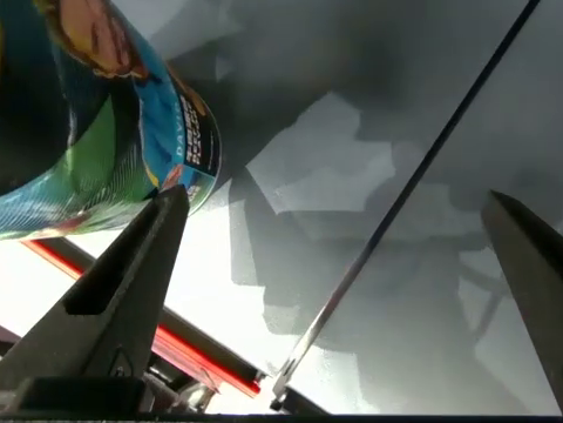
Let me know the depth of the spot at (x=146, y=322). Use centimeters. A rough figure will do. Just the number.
9

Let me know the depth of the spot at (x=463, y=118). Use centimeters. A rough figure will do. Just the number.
19

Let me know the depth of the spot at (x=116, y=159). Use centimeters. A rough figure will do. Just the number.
9

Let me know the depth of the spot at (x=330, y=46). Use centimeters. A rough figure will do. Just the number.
19

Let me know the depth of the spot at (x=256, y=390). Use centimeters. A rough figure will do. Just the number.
18

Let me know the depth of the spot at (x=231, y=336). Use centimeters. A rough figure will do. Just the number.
18

